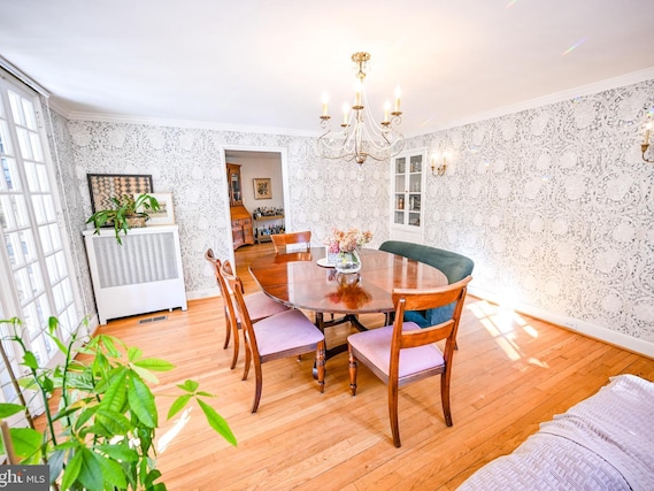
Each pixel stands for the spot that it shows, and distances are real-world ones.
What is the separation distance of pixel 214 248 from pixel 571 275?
13.8 feet

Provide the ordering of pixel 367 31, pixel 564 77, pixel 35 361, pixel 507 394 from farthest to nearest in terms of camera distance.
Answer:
1. pixel 564 77
2. pixel 507 394
3. pixel 367 31
4. pixel 35 361

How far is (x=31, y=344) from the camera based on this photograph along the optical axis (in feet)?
6.68

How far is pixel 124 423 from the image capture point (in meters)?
0.52

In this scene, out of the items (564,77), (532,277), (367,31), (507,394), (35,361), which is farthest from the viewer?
(532,277)

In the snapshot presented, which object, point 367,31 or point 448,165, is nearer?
point 367,31

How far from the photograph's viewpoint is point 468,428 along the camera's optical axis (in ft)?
5.51

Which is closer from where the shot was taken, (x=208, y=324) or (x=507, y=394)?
(x=507, y=394)

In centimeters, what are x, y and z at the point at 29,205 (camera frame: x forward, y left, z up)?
(217, 221, 30)

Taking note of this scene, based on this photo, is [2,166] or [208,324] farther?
[208,324]

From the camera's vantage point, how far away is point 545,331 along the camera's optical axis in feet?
8.98

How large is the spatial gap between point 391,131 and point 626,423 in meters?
4.00

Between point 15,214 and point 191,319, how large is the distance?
1.76 metres

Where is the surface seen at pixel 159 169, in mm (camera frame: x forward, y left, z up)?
(3520, 2052, 932)

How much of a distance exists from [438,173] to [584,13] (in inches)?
101

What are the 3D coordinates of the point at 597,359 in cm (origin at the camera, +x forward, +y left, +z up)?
(227, -229, -96)

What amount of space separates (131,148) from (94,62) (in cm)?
155

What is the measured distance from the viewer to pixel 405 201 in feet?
15.4

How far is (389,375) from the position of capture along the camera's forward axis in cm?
154

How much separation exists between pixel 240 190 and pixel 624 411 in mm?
7623

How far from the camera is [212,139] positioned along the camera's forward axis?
12.1ft

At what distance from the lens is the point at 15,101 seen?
7.27 ft

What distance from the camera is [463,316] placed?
3.11m
